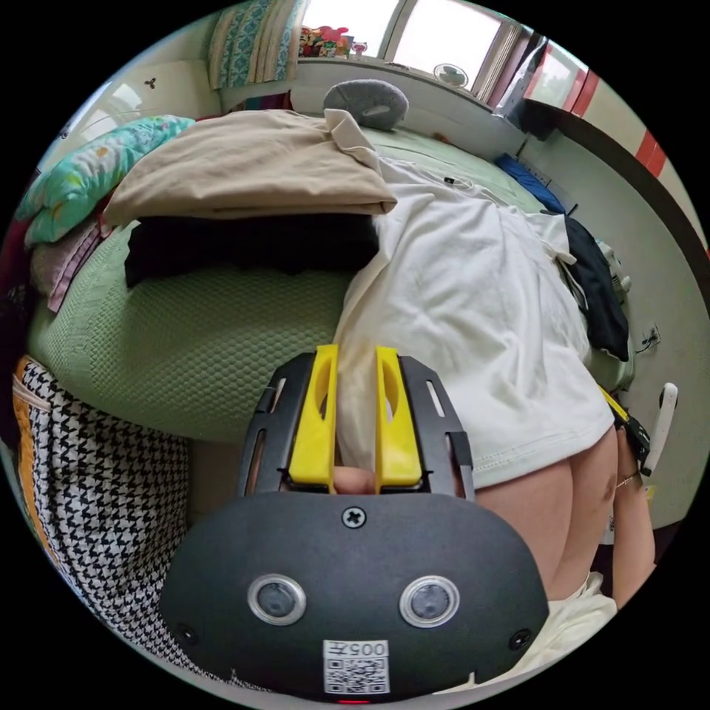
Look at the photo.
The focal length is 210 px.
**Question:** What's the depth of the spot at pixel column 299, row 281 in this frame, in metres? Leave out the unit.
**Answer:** 0.227

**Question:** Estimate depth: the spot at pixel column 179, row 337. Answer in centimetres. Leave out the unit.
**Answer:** 18.3

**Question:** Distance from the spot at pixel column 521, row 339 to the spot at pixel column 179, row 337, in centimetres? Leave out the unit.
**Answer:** 45.8

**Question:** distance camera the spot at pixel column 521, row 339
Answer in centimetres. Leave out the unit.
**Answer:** 25.8

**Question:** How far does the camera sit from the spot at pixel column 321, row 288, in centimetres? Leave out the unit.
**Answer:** 23.0

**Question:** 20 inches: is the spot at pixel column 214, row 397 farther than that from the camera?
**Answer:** No.

